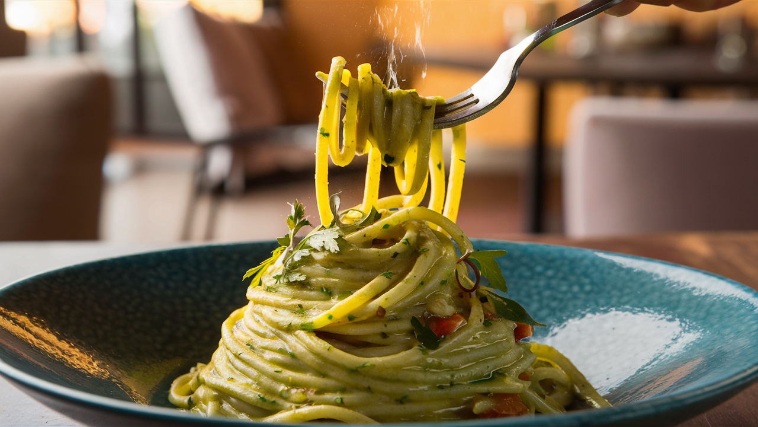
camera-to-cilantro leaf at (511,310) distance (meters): 0.332
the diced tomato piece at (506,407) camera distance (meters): 0.312
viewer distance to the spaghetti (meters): 0.324
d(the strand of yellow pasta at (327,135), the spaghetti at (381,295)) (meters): 0.056
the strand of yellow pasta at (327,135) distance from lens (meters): 0.338
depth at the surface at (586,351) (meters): 0.369
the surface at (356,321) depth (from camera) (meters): 0.322
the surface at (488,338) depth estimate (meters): 0.321
